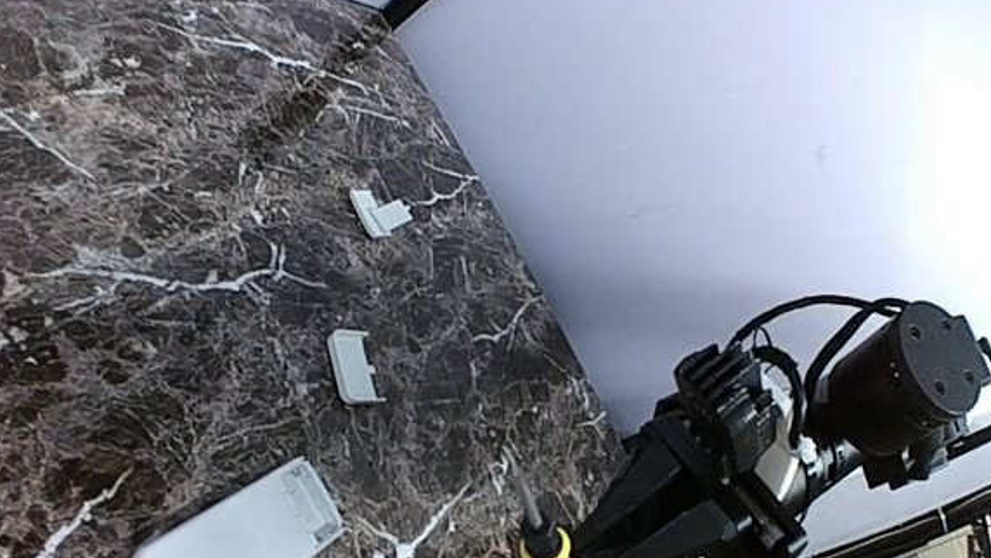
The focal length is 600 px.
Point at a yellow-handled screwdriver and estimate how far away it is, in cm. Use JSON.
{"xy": [544, 546], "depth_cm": 22.0}
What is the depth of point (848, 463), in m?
0.262
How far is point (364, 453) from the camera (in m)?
0.407
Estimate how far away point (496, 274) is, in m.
0.669
